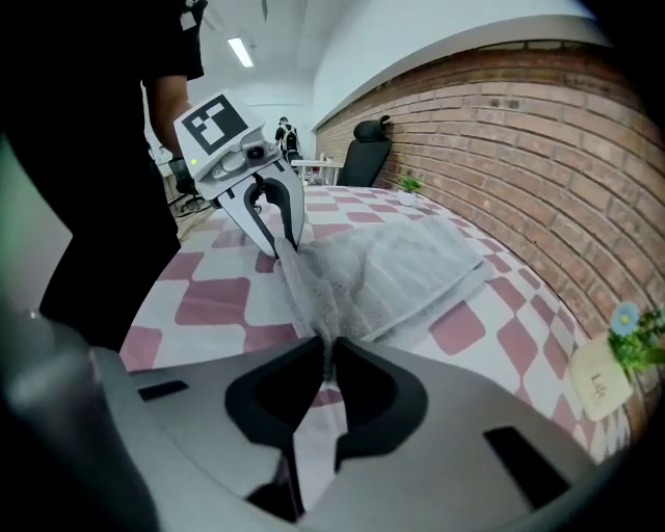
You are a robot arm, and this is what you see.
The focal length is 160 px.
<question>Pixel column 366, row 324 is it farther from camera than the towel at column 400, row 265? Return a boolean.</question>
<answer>false</answer>
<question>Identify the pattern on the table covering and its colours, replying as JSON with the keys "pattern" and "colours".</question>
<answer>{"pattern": "checked", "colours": ["pink", "white"]}</answer>
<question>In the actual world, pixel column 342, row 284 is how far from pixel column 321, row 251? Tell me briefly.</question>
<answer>The 3D distance between pixel column 342, row 284 and pixel column 321, row 251 comes to 62 millimetres.</answer>
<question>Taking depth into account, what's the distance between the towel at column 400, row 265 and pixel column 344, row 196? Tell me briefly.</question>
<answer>Straight-line distance, the towel at column 400, row 265 to pixel column 344, row 196: 366 millimetres.</answer>
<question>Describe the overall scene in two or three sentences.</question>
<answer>Two grippers hold a light grey cloth over a table with a checked covering, one gripper in the foreground and the other across from it. A person in dark clothes stands on the left, and a brick wall runs along the right. A black office chair and small potted plants are also in view.</answer>
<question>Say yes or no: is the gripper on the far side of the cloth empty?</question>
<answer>No, it's gripping the cloth.</answer>
